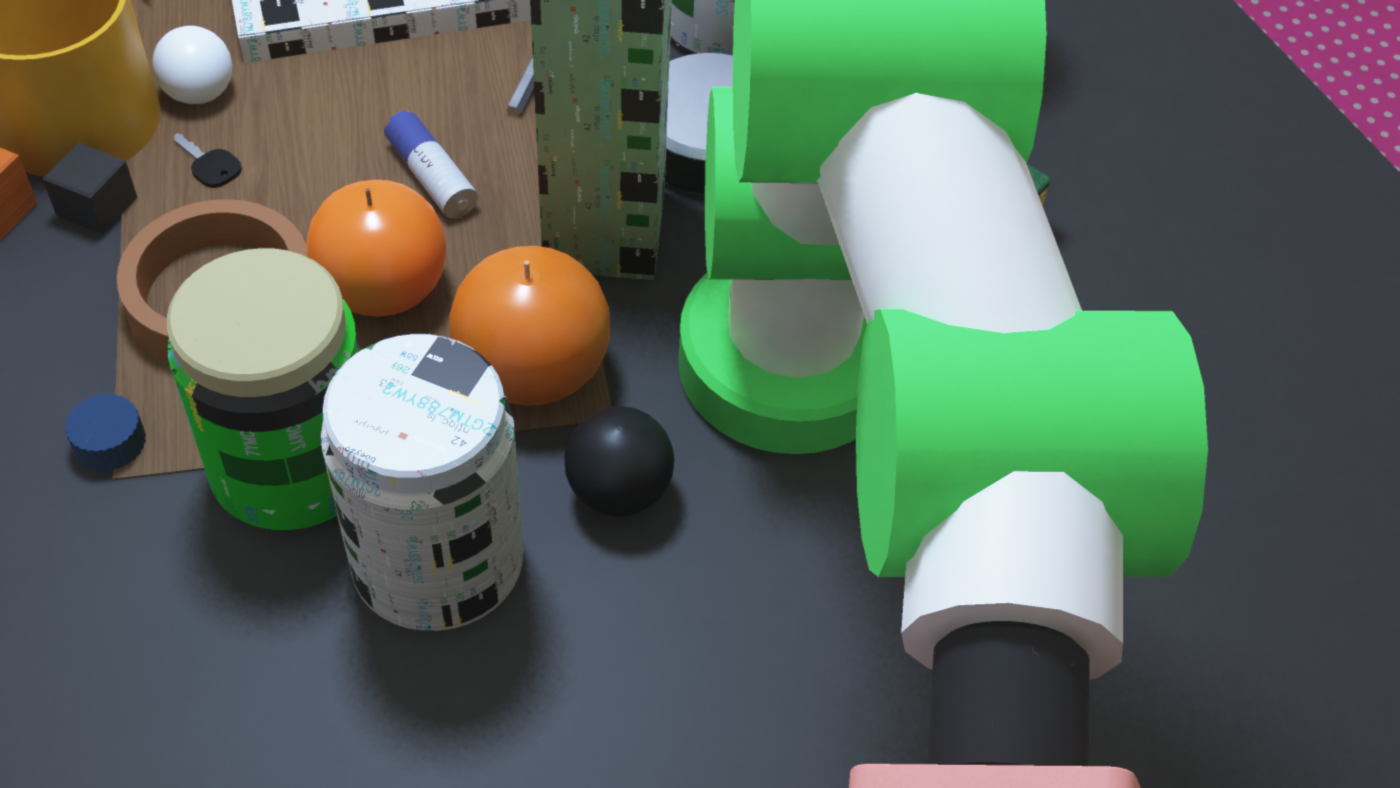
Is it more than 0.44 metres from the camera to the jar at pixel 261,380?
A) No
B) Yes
B)
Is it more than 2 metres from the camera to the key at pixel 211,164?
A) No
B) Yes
A)
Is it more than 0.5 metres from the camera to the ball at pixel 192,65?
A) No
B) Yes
B)
